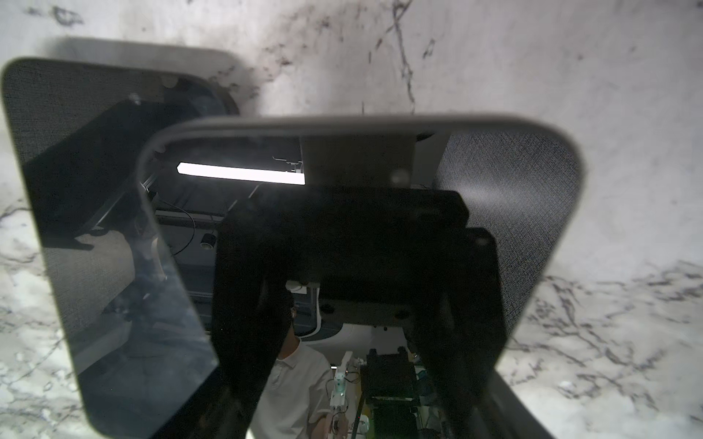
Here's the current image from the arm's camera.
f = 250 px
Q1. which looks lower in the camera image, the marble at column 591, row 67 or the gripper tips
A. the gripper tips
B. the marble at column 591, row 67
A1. A

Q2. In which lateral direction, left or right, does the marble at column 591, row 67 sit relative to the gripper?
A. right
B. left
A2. A

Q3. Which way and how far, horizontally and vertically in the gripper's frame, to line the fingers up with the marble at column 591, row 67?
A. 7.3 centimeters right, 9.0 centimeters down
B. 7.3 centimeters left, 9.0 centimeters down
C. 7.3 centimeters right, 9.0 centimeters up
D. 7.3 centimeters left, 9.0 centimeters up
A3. C

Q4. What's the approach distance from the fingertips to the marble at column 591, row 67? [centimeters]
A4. 1.8 centimeters

